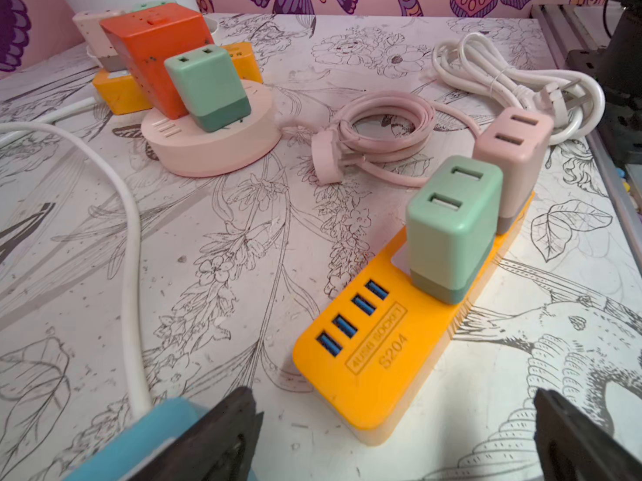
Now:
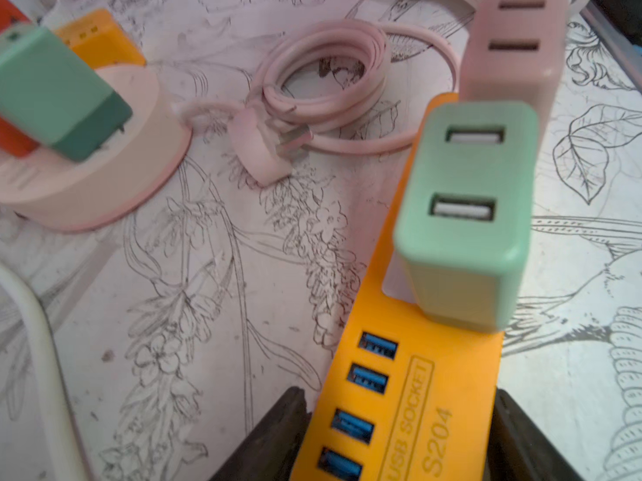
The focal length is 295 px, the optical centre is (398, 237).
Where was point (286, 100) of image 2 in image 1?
[353, 133]
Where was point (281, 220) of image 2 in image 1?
[325, 210]
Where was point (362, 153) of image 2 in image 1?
[395, 183]
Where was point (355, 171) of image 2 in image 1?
[386, 193]
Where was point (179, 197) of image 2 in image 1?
[259, 175]
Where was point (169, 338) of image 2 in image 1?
[226, 260]
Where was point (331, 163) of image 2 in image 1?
[371, 183]
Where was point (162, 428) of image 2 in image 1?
[205, 313]
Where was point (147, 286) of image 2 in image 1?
[221, 224]
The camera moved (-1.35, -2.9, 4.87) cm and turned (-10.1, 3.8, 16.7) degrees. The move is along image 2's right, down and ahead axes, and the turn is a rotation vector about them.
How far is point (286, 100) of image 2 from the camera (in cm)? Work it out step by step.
Match in image 1: (353, 133)
Lens distortion: small, but non-square pixels can throw off triangulation
Estimated depth ≈ 16.5 cm
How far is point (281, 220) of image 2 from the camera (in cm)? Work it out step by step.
Match in image 1: (325, 210)
Lens distortion: small
Without the rotation = (325, 210) rotated by (10.1, -3.8, -16.7) degrees = (289, 182)
Disparity in y = 182 − 220 = -38 px
Pixels from centre = 182 − 237 = -55 px
Depth = (focal length × move down − pixels from centre × move ahead) / disparity = (295 × (-2.9) − (-55) × 4.87) / (-38) = (-855.5 − (-267.85)) / (-38) = -587.65 / (-38) = 15.5 cm
